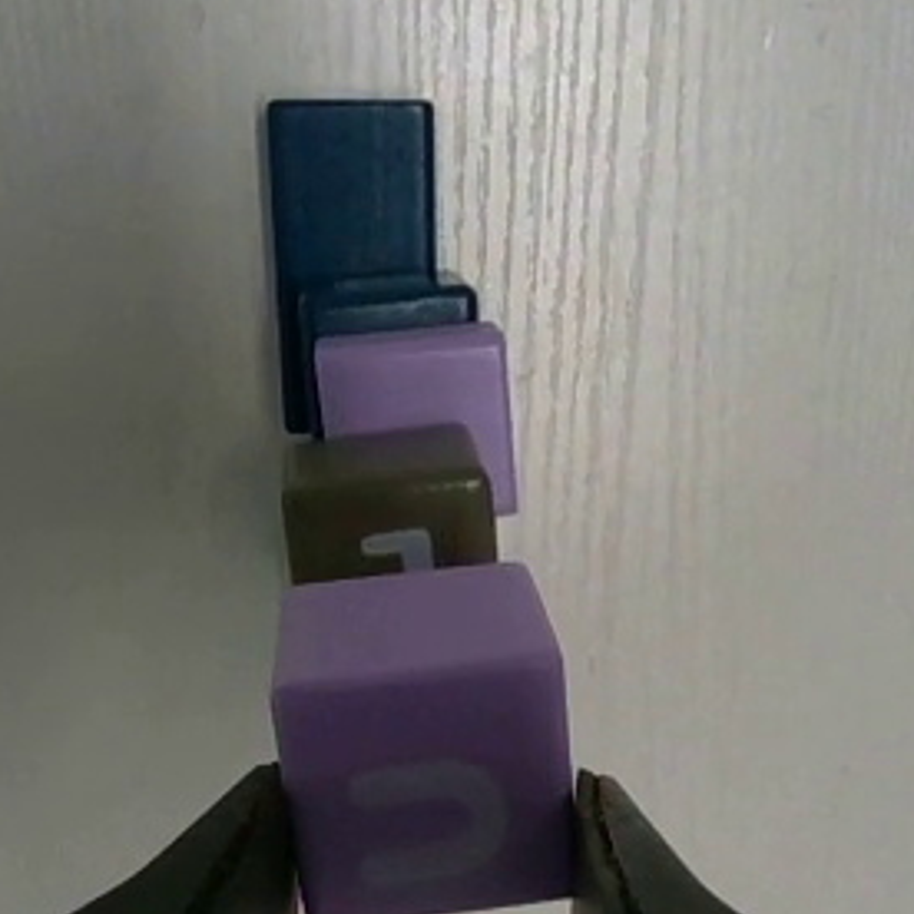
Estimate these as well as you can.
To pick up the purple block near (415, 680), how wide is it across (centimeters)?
2.9

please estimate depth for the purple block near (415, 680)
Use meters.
0.129

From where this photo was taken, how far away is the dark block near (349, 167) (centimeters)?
23.2

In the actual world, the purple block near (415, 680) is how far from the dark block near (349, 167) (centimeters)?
13.8

